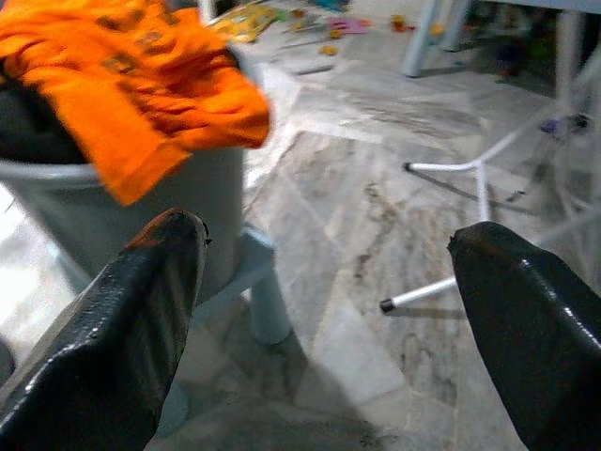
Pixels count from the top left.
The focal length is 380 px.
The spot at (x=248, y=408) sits 75.6 centimeters from the camera.
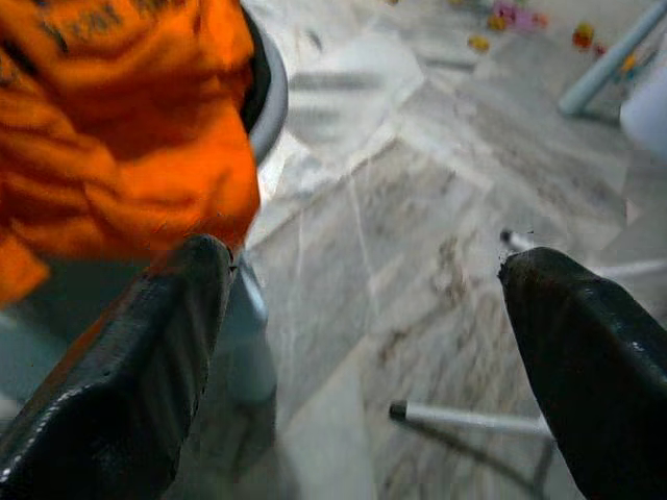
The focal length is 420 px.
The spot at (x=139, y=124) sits 24.1 centimeters from the camera.
